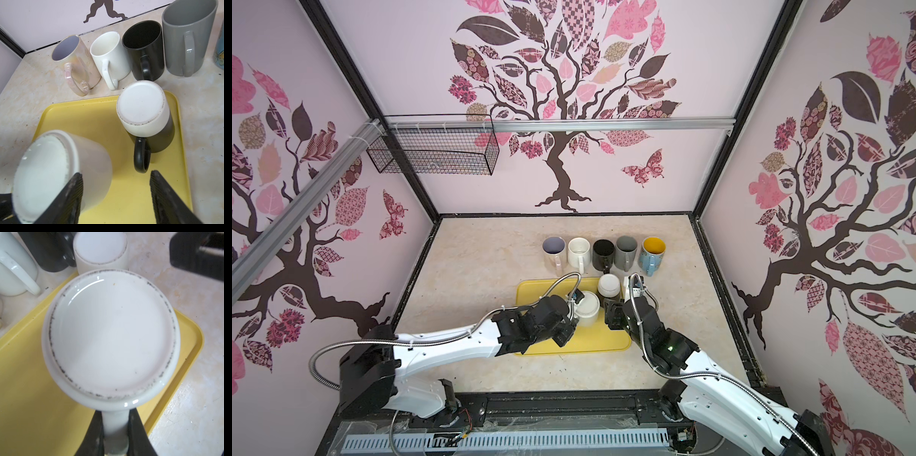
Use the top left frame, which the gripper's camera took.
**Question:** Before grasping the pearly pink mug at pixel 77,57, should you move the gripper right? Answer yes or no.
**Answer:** no

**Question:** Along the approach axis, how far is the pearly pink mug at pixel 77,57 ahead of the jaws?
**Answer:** 25.0 centimeters

